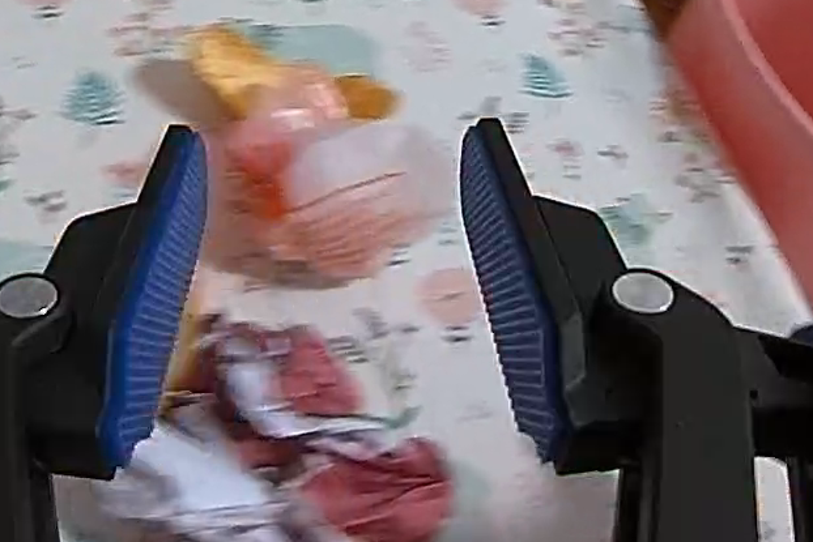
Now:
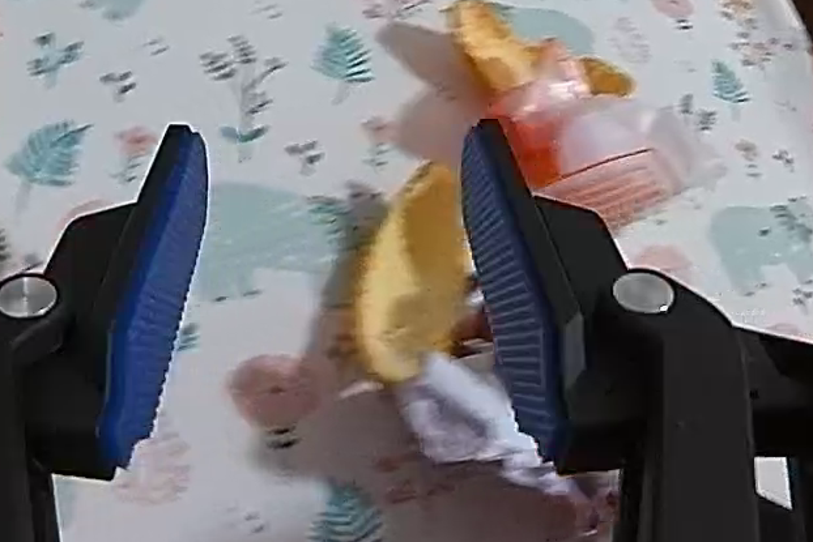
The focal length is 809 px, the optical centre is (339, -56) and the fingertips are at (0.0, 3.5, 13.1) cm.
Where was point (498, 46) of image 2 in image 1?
[256, 72]
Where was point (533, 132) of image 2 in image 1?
[260, 167]
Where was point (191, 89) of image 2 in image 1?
out of view
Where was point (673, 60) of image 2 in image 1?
[476, 61]
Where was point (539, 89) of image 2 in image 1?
[267, 119]
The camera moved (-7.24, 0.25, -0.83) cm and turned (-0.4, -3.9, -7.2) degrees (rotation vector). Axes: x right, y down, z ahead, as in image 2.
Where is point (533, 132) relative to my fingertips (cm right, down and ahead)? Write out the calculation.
Same point in image 1: (260, 167)
Lens distortion: small
With the camera's turn undone = (260, 167) rotated by (0.4, 3.9, 7.2) degrees = (289, 152)
Parallax in x = 289 - 533 = -244 px
Pixels from centre = 289 - 339 = -50 px
Depth = (focal length × move right - pixels from centre × move ahead) / parallax = (809 × (-7.24) - (-50) × (-0.83)) / (-244) = (-5857.16 - 41.5) / (-244) = -5898.66 / (-244) = 24.2 cm
Right of the camera ≈ 6.1 cm
Down from the camera ≈ 5.9 cm
Offset = (right, down, depth) - fingertips = (6.1, 5.9, 24.2) - (0.0, 3.5, 13.1) = (6.1, 2.4, 11.1) cm
Would the fingertips close on that exact spot? no
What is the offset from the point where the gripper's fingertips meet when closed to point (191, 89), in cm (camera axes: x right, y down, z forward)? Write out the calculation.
Same point in image 1: out of view, so can't triangulate
Depth by eye ≈ 24.6 cm
Right of the camera = (x - centre x) × depth / focal length = (191 - 339) × 24.6 / 809 = -4.5 cm
Down from the camera = (y - centre y) × depth / focal length = (89 - (-56)) × 24.6 / 809 = 4.4 cm
Offset = (right, down, depth) - fingertips = (-4.5, 4.4, 24.6) - (0.0, 3.5, 13.1) = (-4.5, 0.9, 11.5) cm
Would the fingertips close on that exact spot? no
